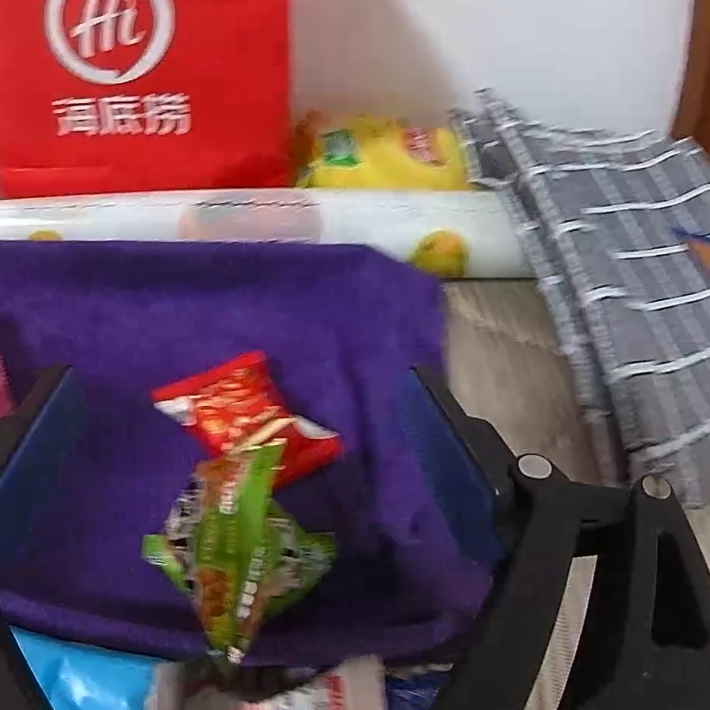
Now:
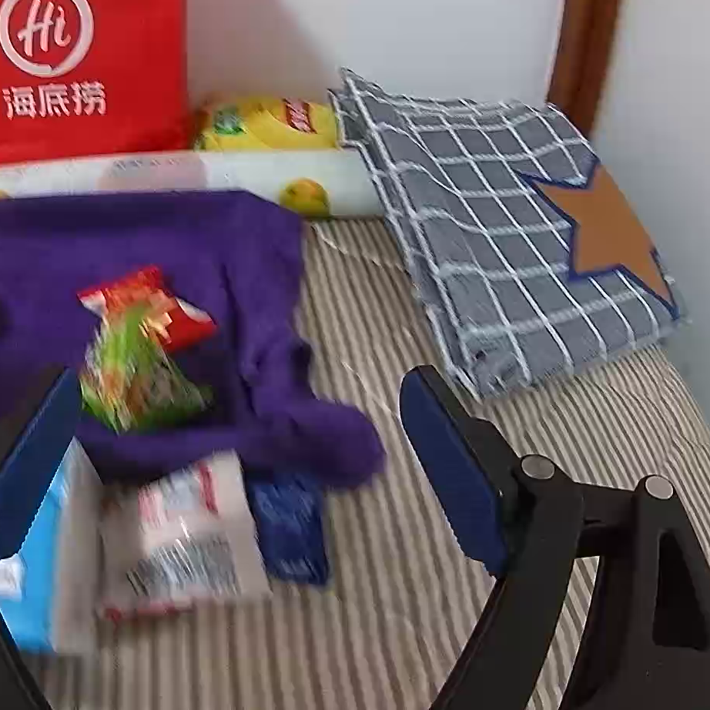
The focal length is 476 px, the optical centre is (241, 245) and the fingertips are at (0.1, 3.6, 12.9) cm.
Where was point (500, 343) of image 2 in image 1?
[674, 460]
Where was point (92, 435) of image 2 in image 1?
[179, 645]
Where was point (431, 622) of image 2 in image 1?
out of view
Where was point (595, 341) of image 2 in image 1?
out of view
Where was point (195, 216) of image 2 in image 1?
[306, 278]
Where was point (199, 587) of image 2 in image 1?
out of view
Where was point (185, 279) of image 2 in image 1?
[297, 371]
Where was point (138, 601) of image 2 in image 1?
out of view
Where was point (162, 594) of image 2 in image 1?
out of view
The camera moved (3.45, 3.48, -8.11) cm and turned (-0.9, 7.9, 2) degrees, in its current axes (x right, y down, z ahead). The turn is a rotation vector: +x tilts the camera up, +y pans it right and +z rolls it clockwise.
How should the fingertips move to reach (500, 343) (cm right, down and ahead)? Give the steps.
Match in image 1: (674, 460)
Lens distortion: too large to triangulate
Estimated depth: about 24.0 cm
Right of the camera: about 14.9 cm
Down from the camera: about 5.6 cm
Offset = (right, down, depth) - fingertips = (14.9, 5.6, 24.0) - (0.1, 3.6, 12.9) = (14.8, 2.0, 11.1) cm
Between the fingers? no
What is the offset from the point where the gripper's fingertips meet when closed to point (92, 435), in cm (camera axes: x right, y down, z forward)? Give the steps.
Match in image 1: (179, 645)
Lens distortion: too large to triangulate
Estimated depth: about 18.3 cm
Right of the camera: about -6.3 cm
Down from the camera: about 8.1 cm
Offset = (right, down, depth) - fingertips = (-6.3, 8.1, 18.3) - (0.1, 3.6, 12.9) = (-6.4, 4.5, 5.4) cm
Between the fingers? no
